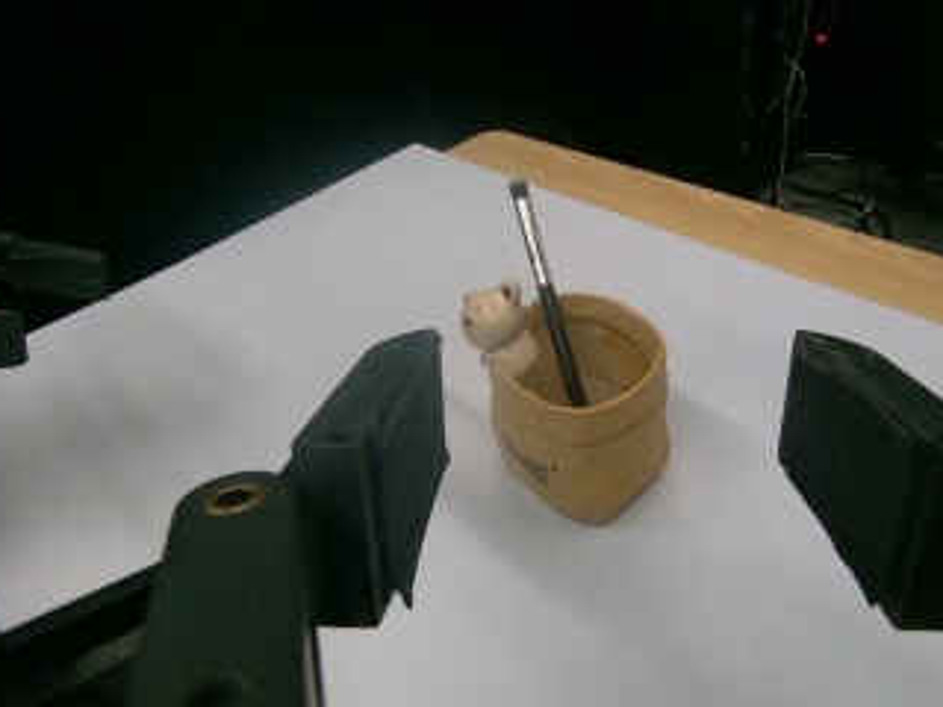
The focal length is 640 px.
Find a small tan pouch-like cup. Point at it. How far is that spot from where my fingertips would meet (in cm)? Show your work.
Where the fingertips would meet: pixel (609, 390), depth: about 11.2 cm
Small tan pouch-like cup: pixel (584, 452), depth: about 25.7 cm
Ahead = object depth - fingertip depth = 25.7 - 11.2 = 14.5 cm
Right of the fingertips: about 0.2 cm
Down from the fingertips: about 3.3 cm
Total distance = sqrt(ahead^2 + right^2 + down^2) = sqrt(14.5^2 + 0.2^2 + 3.3^2) = 14.9 cm
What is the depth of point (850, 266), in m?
0.445
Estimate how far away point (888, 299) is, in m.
0.416
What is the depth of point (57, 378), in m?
0.420
